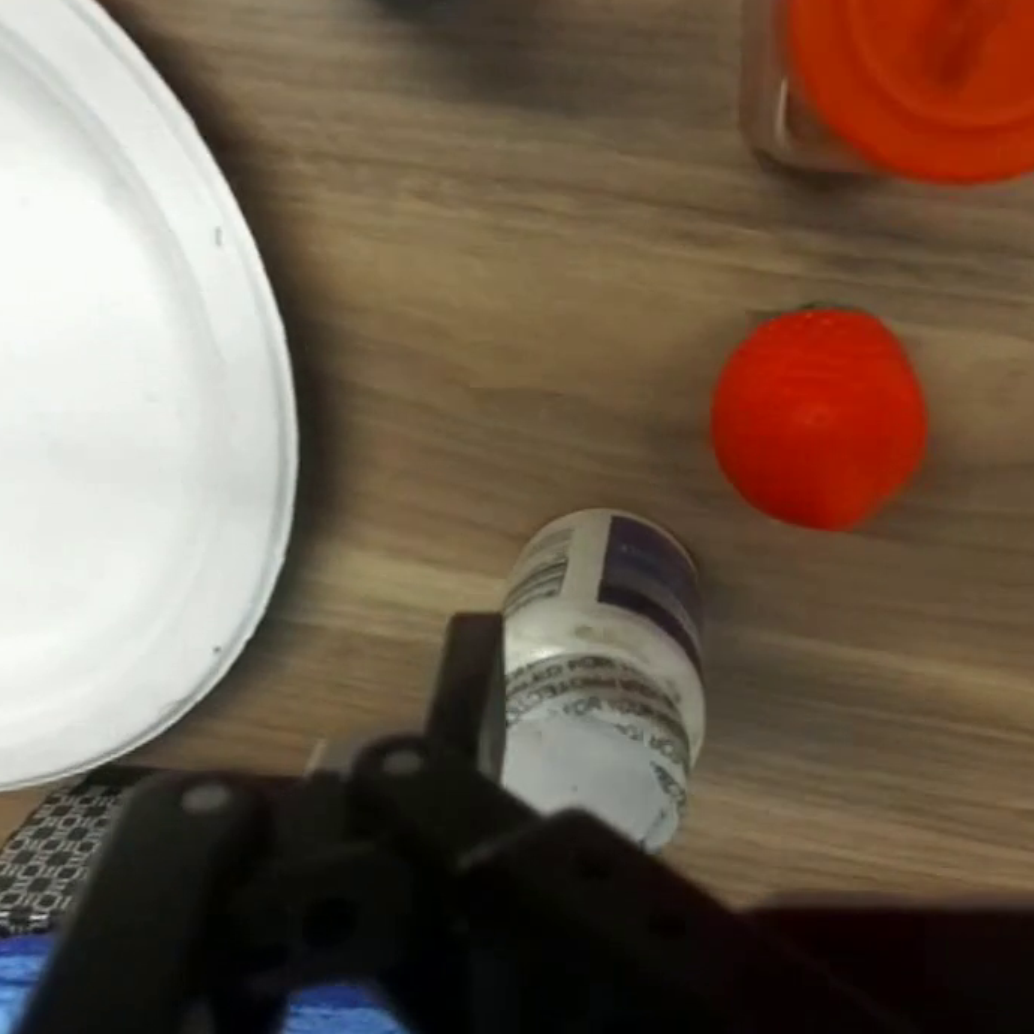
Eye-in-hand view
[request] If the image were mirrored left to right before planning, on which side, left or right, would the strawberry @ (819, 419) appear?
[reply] Left.
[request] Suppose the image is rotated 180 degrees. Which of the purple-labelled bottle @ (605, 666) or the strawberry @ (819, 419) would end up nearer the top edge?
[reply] The purple-labelled bottle.
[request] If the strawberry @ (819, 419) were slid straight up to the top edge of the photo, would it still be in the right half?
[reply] Yes.
